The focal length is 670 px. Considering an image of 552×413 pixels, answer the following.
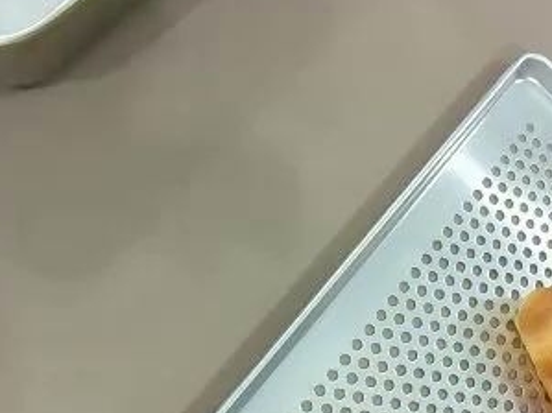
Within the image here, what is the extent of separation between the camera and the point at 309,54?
299 millimetres

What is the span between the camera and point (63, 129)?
272mm

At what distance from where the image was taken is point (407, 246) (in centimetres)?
28.0

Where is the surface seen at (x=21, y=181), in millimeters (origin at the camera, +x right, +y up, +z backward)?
(-105, 12, -264)

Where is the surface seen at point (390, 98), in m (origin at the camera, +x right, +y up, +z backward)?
(0.051, 0.050, -0.300)

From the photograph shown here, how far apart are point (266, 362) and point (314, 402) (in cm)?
2.8

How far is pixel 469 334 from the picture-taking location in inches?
10.81

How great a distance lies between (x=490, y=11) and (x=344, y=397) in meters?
0.21

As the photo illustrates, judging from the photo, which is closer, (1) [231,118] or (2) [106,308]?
(2) [106,308]

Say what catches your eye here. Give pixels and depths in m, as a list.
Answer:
- tray (456, 259): 0.283 m

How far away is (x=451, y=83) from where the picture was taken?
1.009 feet

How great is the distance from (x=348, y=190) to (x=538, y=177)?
9.5cm

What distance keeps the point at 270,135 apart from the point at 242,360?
95mm

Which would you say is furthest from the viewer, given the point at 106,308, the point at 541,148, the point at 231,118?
the point at 541,148

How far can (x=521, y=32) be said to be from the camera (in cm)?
32.4

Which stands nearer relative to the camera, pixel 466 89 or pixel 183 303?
pixel 183 303

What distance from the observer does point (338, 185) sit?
0.932ft

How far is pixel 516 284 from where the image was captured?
0.933 feet
